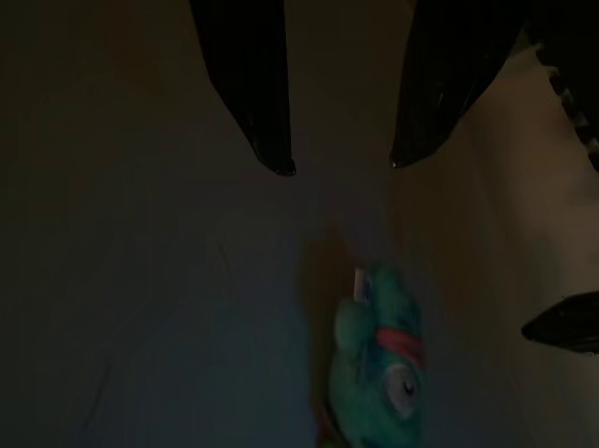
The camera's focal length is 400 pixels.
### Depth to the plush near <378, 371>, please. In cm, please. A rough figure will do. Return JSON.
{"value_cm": 18}

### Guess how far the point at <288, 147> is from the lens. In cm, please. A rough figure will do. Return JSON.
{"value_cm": 9}

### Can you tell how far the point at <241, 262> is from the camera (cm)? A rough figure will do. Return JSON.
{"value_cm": 18}

